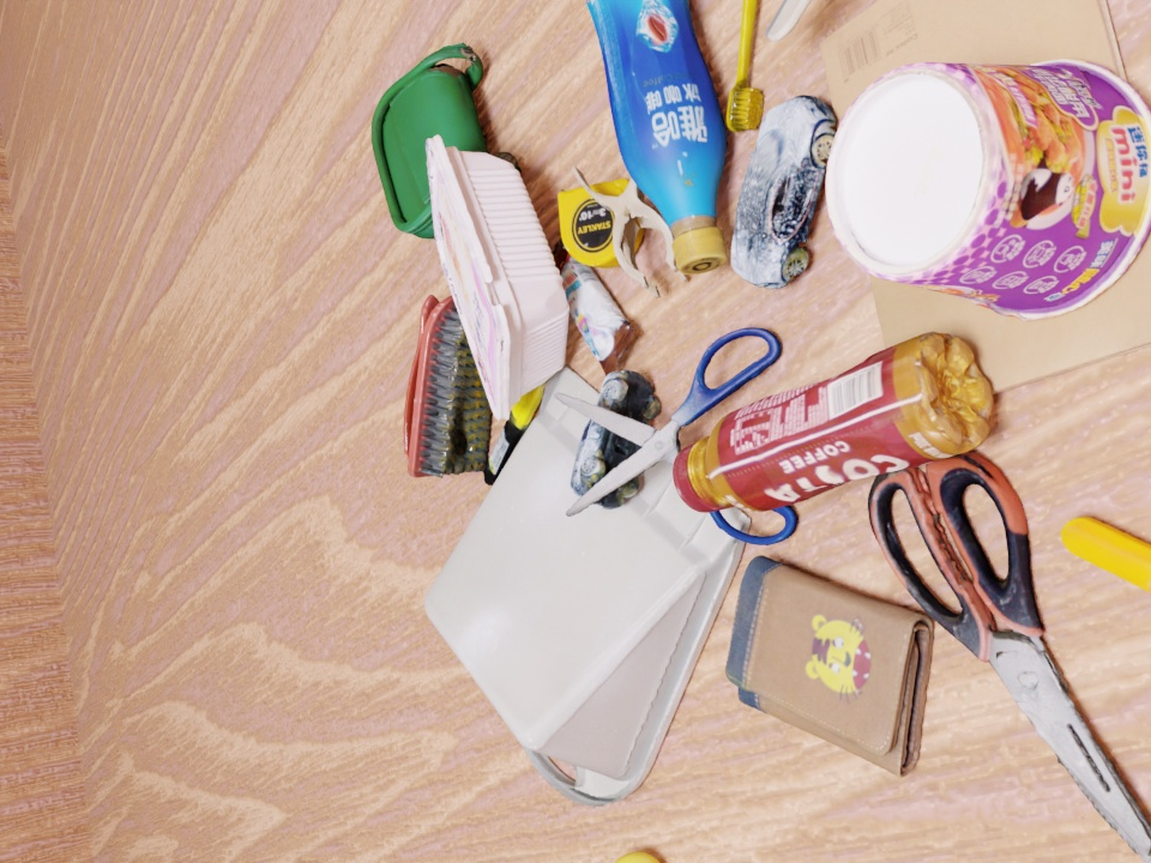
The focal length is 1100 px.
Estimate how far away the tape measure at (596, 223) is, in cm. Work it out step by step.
Opposite edges: (598, 182), (598, 268)
True size across the view ≈ 5.7 cm
Apparent size = 268 − 182 = 86 px
Distance from the camera = focal length × true size / apparent size = 1100 × 5.7 / 86 = 72.9 cm
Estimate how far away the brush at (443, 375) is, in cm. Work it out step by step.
Opposite edges: (449, 298), (448, 474)
True size across the view ≈ 14.2 cm
Apparent size = √((449 − 448)² + (474 − 298)²) = 176 px
Distance from the camera = focal length × true size / apparent size = 1100 × 14.2 / 176 = 88.8 cm
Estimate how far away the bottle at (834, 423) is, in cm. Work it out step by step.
Opposite edges: (673, 474), (990, 381)
True size across the view ≈ 16.7 cm
Apparent size = √((990 − 673)² + (474 − 381)²) = 330 px
Distance from the camera = focal length × true size / apparent size = 1100 × 16.7 / 330 = 55.7 cm
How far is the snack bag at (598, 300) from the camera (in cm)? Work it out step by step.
Opposite edges: (554, 249), (625, 354)
True size across the view ≈ 8.7 cm
Apparent size = √((625 − 554)² + (354 − 249)²) = 127 px
Distance from the camera = focal length × true size / apparent size = 1100 × 8.7 / 127 = 75.4 cm
